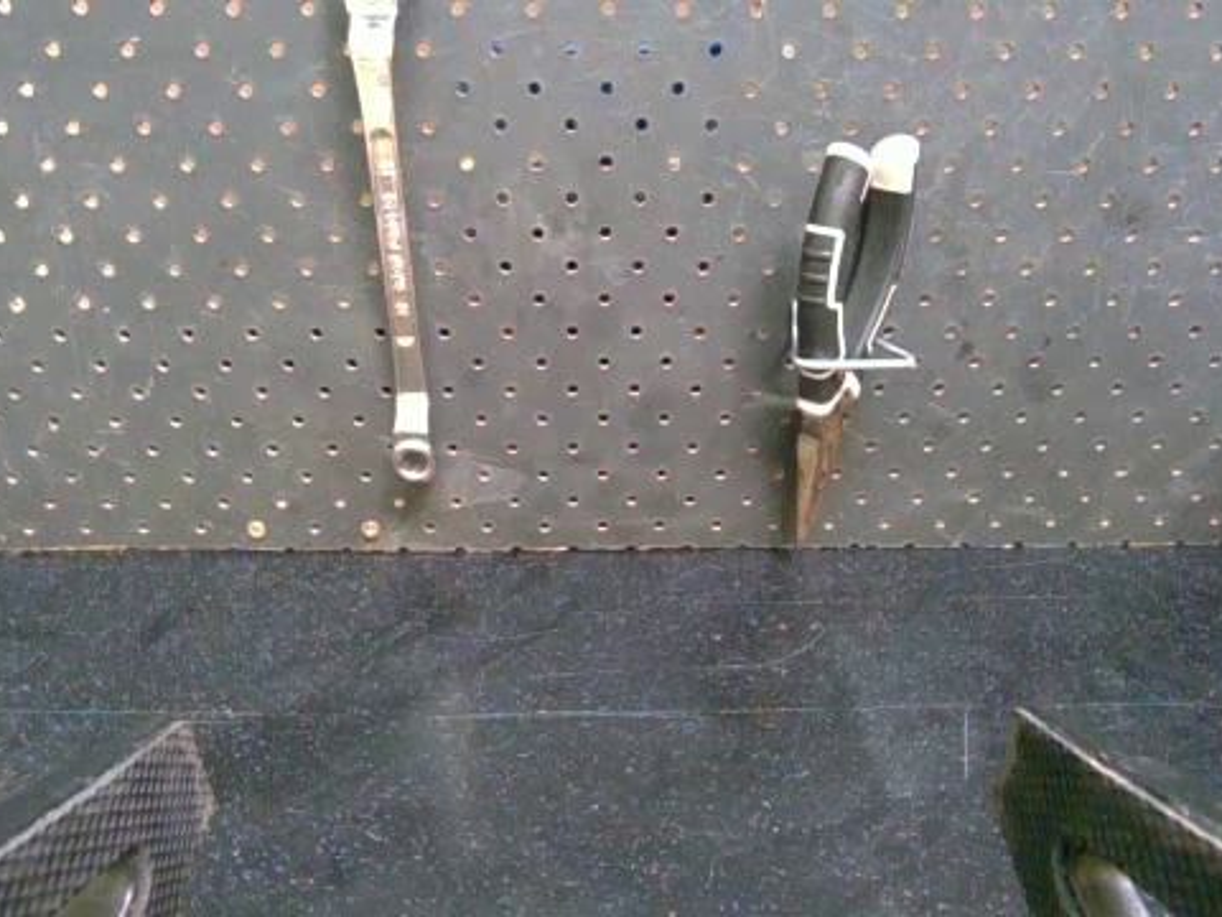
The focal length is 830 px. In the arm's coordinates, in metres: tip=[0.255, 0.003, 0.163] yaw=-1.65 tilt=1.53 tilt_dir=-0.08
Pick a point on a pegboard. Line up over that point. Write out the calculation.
Pegboard: pixel (39, 255)
Where the gripper would land: below the picture
Gap right in the picture ~ -0.226 m
Gap up in the picture ~ 0.236 m
Picture right, in the arm's axes = (cos(yaw), sin(yaw)) = (cos(-1.65), sin(-1.65)) = (-0.079, -0.997)
Picture up, in the arm's axes = (-sin(yaw), cos(yaw)) = (0.997, -0.079)
Move = gap right * picture right + gap up * picture up = -0.226 * (-0.079, -0.997) + 0.236 * (0.997, -0.079) = (0.253, 0.207) m
Target = tip + move = (0.255, 0.003) + (0.253, 0.207) = (0.508, 0.210) m
Length of the move = sqrt(0.253**2 + 0.207**2) = 0.327 m
Lined up already (within 0.02 m)? 0.327 >= 0.02, so no
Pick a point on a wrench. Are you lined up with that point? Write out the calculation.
Wrench: pixel (395, 255)
Where the gripper would land: below the picture
Gap right in the picture ~ -0.086 m
Gap up in the picture ~ 0.239 m
Picture right, in the arm's axes = (cos(yaw), sin(yaw)) = (cos(-1.65), sin(-1.65)) = (-0.079, -0.997)
Picture up, in the arm's axes = (-sin(yaw), cos(yaw)) = (0.997, -0.079)
Move = gap right * picture right + gap up * picture up = -0.086 * (-0.079, -0.997) + 0.239 * (0.997, -0.079) = (0.245, 0.067) m
Target = tip + move = (0.255, 0.003) + (0.245, 0.067) = (0.500, 0.070) m
Length of the move = sqrt(0.245**2 + 0.067**2) = 0.254 m
Lined up (within 0.02 m)? 0.254 >= 0.02, so no
